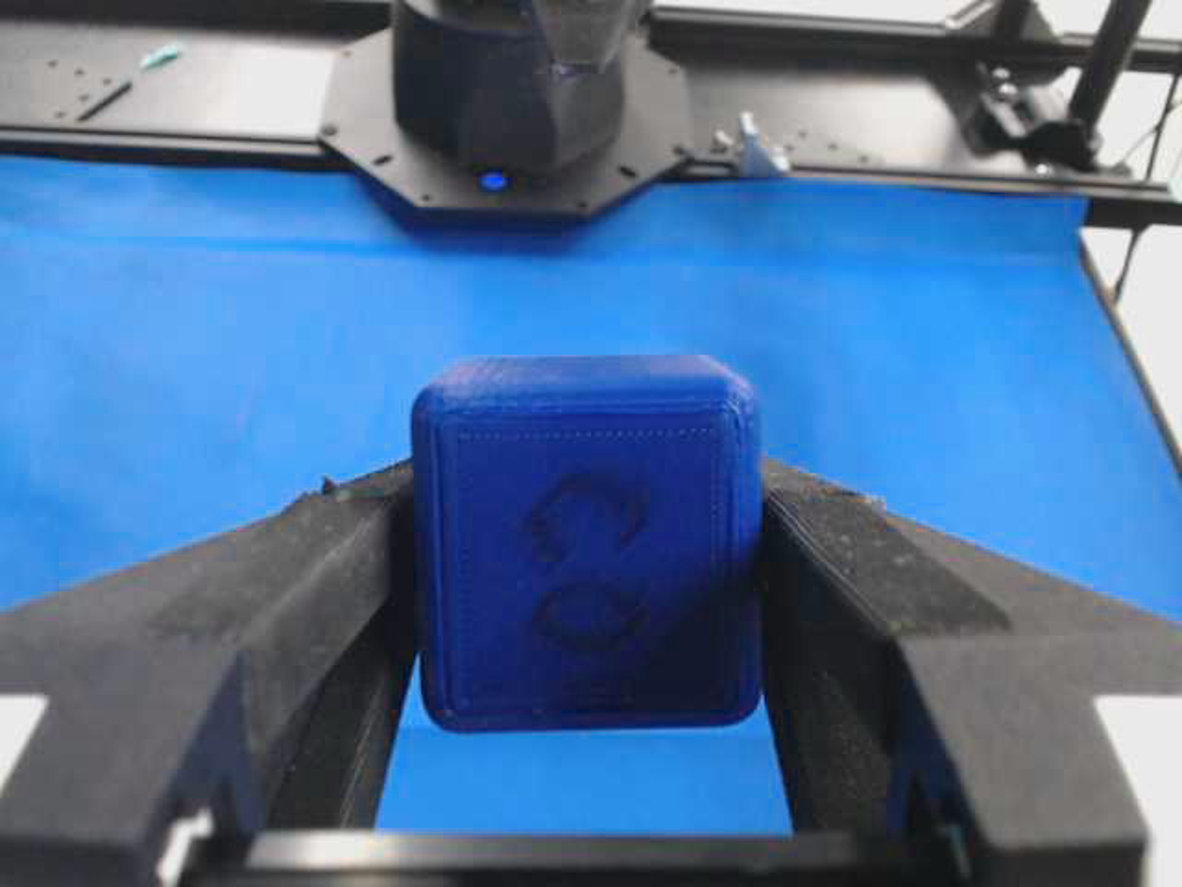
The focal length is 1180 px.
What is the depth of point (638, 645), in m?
0.121
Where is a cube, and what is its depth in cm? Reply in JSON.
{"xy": [588, 540], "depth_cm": 11.8}
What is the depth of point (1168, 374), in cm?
57.6
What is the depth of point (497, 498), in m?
0.119
